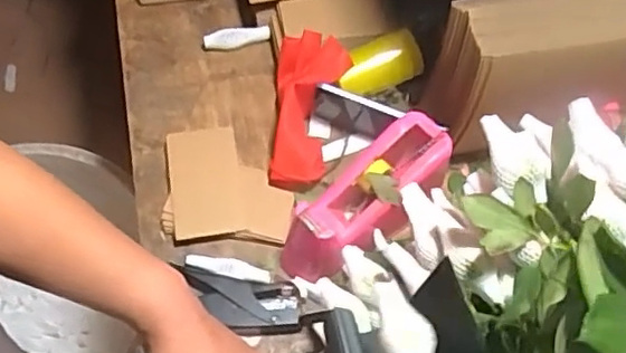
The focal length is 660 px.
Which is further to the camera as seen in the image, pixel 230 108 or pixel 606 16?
pixel 230 108

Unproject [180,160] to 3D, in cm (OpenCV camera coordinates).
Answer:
(-15.8, -1.9, 78.8)

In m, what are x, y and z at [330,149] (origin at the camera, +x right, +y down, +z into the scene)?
(0.021, -0.033, 0.803)

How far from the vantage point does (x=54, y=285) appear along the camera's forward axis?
1.583 feet

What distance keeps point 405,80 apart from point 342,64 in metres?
0.089

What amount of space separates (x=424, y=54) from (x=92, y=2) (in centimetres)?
142.4

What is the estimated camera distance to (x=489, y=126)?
52.2 cm

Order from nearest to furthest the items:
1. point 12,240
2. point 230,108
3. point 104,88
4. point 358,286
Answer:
point 12,240, point 358,286, point 230,108, point 104,88

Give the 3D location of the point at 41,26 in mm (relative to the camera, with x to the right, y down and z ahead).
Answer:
(-825, -458, 2013)

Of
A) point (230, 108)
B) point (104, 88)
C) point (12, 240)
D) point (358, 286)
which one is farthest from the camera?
point (104, 88)

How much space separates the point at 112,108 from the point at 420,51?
4.408 ft

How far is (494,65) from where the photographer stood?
0.630 metres

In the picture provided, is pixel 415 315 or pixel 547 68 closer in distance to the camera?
pixel 415 315

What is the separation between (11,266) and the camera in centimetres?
47.4

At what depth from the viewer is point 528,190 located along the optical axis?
1.561 ft

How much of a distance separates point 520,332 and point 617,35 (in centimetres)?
32.4

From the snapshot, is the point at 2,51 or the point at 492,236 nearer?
the point at 492,236

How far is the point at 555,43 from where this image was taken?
626mm

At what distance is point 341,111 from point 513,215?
1.203 feet

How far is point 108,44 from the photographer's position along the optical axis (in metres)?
1.906

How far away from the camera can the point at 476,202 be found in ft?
1.601

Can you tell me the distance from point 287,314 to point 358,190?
0.492 ft

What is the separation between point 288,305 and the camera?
690 millimetres
